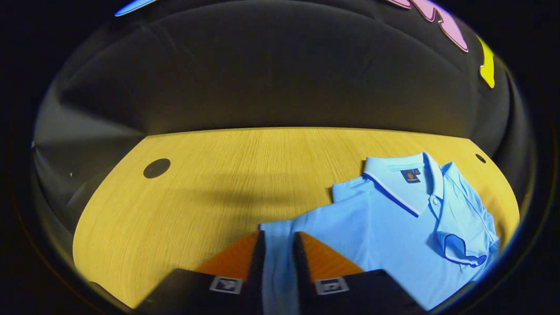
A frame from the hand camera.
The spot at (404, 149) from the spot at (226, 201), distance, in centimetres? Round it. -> 34 centimetres
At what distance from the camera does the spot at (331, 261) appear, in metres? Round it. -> 0.08 metres
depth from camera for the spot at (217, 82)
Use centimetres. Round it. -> 22 centimetres
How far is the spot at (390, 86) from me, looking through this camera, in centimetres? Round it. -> 22 centimetres
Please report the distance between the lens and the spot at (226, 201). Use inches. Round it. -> 7 inches
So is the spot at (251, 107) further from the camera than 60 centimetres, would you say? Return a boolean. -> false
